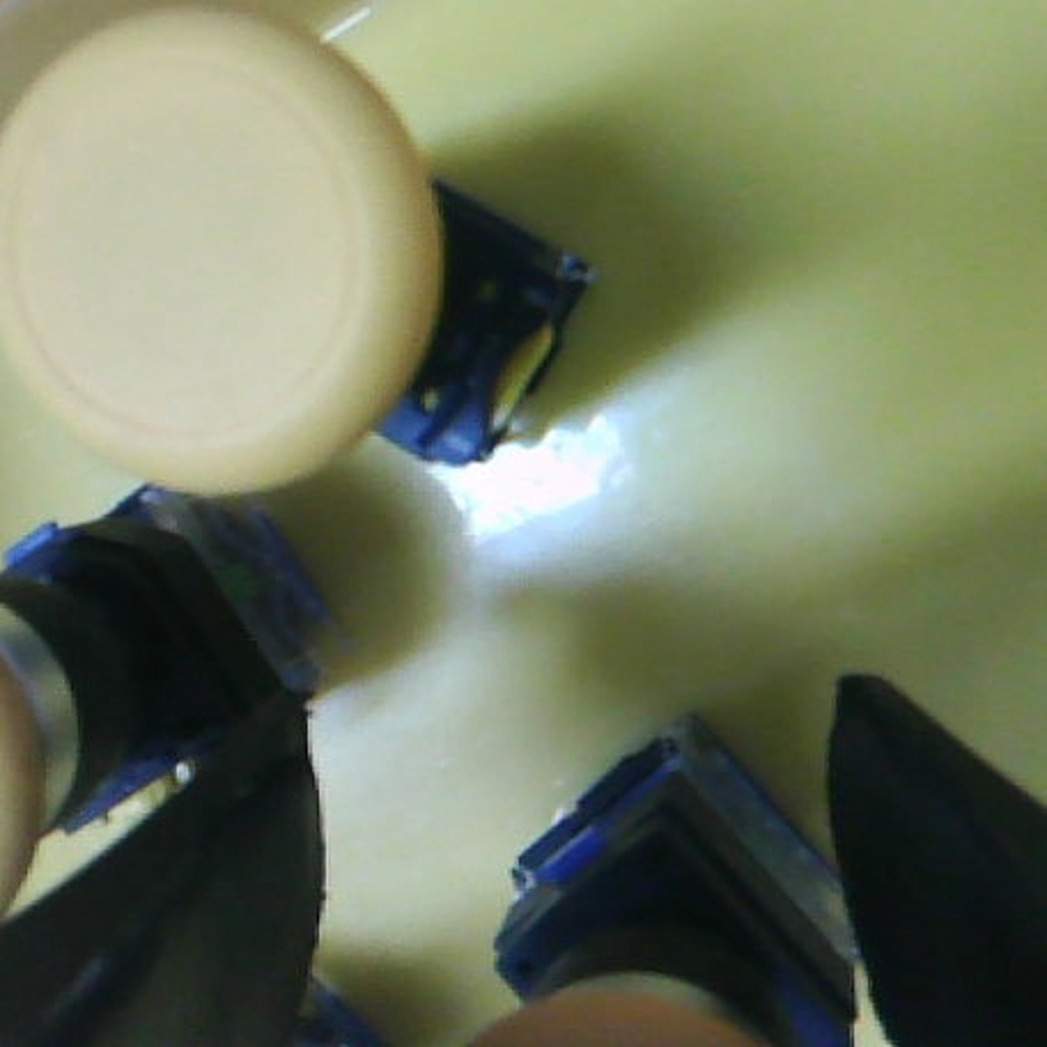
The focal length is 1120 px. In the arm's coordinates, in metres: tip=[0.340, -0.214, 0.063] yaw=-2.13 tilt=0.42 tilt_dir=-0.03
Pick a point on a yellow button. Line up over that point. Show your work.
Yellow button: pixel (210, 237)
Spot straight below the gripper: (653, 683)
Offset right in the picture ≈ -0.023 m
Offset up in the picture ≈ 0.053 m
Picture right, in the arm's axes = (cos(yaw), sin(yaw)) = (cos(-2.13), sin(-2.13)) = (-0.531, -0.848)
Picture up, in the arm's axes = (-sin(yaw), cos(yaw)) = (0.848, -0.531)
Move = offset right * picture right + offset up * picture up = -0.023 * (-0.531, -0.848) + 0.053 * (0.848, -0.531) = (0.057, -0.009) m
New position = tip + move = (0.340, -0.214) + (0.057, -0.009) = (0.397, -0.223) m
Distance to move = sqrt(0.057^2 + (-0.009)^2) = 0.058 m
Lined up before moving (within 0.02 m)? 0.058 >= 0.02, so no
